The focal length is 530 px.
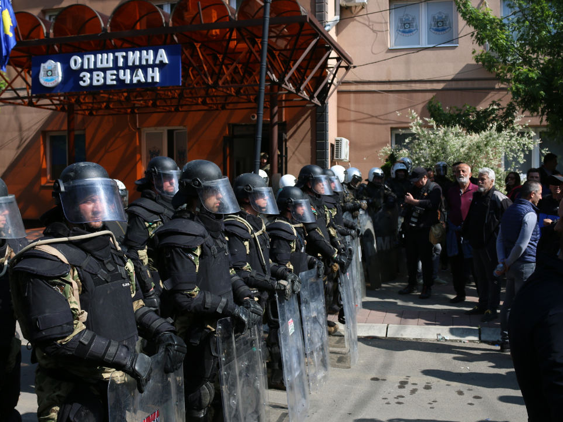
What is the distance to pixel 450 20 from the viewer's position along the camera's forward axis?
14072 mm

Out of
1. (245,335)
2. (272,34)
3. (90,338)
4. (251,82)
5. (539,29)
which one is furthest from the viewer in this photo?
(251,82)

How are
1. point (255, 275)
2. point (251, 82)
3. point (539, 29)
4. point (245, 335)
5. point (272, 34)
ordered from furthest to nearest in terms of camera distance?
point (251, 82), point (272, 34), point (539, 29), point (255, 275), point (245, 335)

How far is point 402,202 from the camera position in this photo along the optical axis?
9.63m

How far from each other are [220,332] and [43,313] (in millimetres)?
1163

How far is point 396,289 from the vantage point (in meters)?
8.91

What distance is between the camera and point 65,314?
2.51m

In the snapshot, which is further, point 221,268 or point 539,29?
point 539,29

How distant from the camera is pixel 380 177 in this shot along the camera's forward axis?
10027mm

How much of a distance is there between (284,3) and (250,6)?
671mm

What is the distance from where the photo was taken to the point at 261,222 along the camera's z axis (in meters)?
4.96

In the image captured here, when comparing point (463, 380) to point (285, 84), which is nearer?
point (463, 380)

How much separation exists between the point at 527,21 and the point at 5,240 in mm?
9382

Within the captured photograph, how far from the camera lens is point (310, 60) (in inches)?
451

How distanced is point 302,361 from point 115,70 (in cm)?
861

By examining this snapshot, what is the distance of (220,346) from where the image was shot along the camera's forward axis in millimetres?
3351

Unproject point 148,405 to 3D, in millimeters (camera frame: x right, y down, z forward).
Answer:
(-681, 994, 2746)

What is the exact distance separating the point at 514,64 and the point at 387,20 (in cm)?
569

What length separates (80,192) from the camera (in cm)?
284

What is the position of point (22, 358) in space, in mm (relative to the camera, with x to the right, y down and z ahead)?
(-2778, 1585, 5818)

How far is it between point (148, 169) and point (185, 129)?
34.9 feet

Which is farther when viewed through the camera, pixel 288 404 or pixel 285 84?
pixel 285 84

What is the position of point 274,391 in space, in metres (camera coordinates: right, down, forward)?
(-0.07, 1.67, 4.93)
